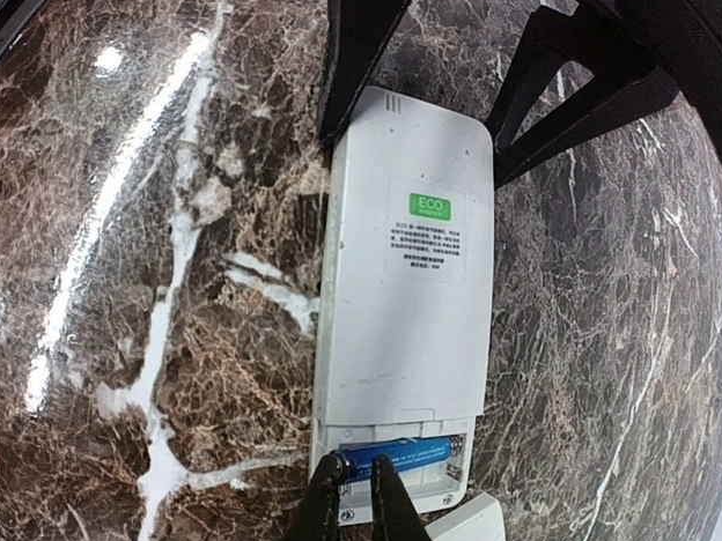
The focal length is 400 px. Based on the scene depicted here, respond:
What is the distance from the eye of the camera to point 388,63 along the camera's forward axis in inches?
5.43

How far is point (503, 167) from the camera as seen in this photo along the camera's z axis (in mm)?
131

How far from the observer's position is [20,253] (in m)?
0.09

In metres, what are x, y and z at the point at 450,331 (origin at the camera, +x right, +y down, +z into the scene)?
(0.027, 0.018, 0.117)

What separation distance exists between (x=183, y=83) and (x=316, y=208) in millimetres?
61

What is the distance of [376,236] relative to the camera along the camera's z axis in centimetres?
11.0

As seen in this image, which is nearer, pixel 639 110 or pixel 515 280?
pixel 639 110

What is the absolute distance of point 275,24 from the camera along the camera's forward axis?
0.400 ft

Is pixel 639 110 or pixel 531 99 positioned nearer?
pixel 639 110

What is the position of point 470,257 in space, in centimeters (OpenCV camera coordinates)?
(3.5, -0.4, 12.2)

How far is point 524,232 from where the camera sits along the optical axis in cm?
15.6

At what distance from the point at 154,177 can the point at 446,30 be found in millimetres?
136

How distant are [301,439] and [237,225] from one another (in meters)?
0.07

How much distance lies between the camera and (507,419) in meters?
0.14

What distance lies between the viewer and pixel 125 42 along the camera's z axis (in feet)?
0.33

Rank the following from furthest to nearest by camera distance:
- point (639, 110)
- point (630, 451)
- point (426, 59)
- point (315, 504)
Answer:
point (630, 451), point (426, 59), point (639, 110), point (315, 504)

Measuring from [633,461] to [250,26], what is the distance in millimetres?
298

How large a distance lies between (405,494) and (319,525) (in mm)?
19

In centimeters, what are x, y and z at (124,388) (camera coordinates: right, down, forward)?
(-6.7, 3.4, 9.6)

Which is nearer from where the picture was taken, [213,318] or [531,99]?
[213,318]

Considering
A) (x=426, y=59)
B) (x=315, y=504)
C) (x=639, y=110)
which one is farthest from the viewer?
(x=426, y=59)

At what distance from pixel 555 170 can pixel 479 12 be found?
8.8cm

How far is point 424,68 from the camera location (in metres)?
0.14
